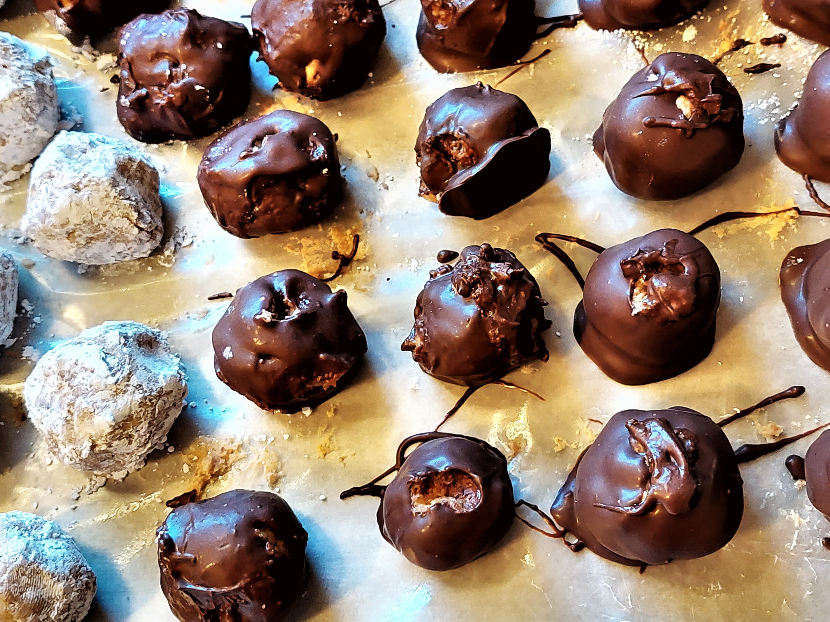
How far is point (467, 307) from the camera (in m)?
0.296
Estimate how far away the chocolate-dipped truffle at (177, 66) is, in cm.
33.0
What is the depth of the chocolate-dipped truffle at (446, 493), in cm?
30.0
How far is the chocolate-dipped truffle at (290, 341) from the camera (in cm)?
30.9
